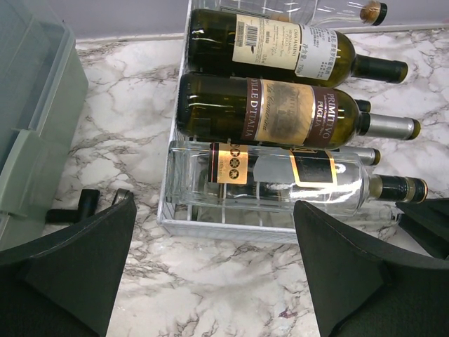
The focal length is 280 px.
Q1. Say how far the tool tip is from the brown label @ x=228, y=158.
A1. around 12 centimeters

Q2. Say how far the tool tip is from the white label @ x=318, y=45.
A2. around 27 centimeters

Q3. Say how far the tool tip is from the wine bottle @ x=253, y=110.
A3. around 16 centimeters

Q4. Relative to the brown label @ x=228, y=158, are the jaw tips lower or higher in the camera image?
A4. lower

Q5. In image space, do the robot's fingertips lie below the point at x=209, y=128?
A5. yes

